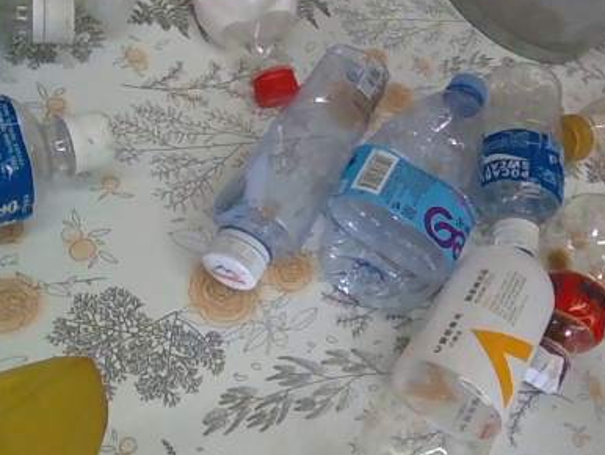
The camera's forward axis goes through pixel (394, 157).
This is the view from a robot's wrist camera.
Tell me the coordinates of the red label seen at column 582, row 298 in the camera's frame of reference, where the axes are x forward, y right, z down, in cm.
(39.7, 12.2, 9.2)

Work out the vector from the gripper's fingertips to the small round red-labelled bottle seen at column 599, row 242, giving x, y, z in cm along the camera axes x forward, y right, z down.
(33.5, 14.3, 2.5)

